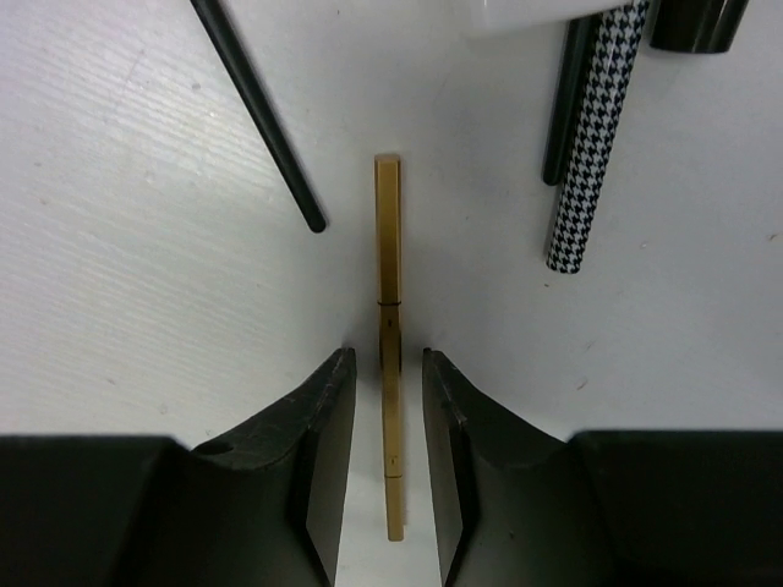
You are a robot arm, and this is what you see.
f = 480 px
With respect to the houndstooth pencil at pixel (618,36), the fingertips show up on the left side of the frame.
To get to the spot where the black tube at pixel (257,104) is, the houndstooth pencil at pixel (618,36) should go, by the camera's axes, 3.0 in to the left, 0.4 in down and 0.4 in forward.
